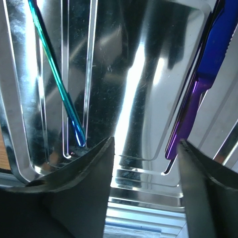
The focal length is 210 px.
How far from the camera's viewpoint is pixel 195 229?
87mm

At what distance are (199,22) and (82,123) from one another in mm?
149

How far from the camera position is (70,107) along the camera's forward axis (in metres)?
0.222

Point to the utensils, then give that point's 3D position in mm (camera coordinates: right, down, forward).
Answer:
(59,79), at (-54, -36, 204)

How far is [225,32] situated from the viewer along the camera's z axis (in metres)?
0.157

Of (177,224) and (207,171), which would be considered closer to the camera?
(207,171)

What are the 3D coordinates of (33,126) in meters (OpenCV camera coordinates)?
(-0.093, 0.009, 0.248)

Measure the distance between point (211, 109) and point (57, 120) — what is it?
159mm

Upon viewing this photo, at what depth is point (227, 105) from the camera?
0.643 feet

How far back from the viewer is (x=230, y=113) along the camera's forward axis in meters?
0.201

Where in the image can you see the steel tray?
(135,74)

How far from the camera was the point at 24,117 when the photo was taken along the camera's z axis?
0.240 m

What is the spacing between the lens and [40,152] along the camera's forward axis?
27.3cm

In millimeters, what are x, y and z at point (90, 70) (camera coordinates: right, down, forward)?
(-25, -44, 196)

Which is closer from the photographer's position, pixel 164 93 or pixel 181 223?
pixel 164 93

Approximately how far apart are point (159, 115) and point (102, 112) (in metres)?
0.059

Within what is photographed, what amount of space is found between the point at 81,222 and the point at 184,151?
0.208 feet

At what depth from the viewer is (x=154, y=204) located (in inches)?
12.26

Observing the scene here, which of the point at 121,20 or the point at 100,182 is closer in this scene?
the point at 100,182
